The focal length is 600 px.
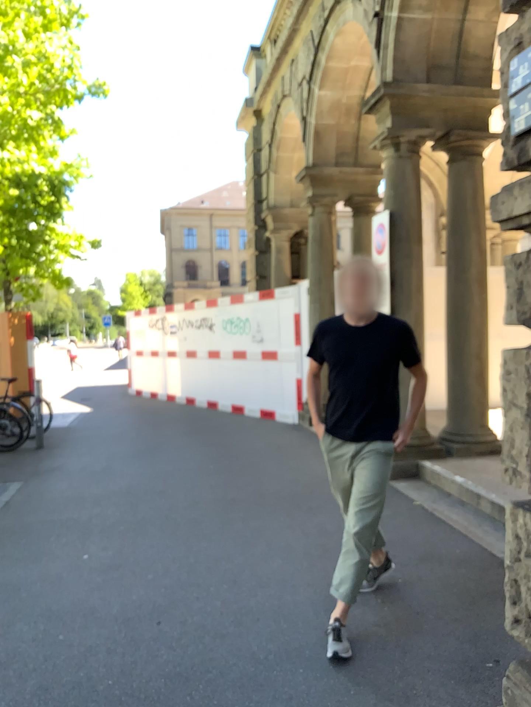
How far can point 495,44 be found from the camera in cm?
188

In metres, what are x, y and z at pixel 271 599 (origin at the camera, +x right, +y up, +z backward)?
(0.02, -1.35, -3.25)

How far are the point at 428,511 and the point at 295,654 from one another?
7.25ft

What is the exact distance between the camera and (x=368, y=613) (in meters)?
3.03

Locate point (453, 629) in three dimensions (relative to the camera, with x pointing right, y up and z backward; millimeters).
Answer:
(897, -1337, -2867)

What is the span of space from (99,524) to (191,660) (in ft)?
7.18

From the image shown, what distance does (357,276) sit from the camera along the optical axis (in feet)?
9.27

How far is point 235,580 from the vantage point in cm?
354

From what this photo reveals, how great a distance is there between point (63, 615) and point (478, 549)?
2547 millimetres

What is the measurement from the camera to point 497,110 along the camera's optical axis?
1.87 m

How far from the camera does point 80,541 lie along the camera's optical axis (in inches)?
169

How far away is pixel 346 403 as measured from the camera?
2932mm

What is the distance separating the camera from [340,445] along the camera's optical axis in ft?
9.67

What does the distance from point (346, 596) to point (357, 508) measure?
39cm

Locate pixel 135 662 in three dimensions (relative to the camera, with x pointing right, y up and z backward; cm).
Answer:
(-59, -140, -269)

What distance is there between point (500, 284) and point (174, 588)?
2.54 m

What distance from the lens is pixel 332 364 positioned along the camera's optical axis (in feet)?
9.75
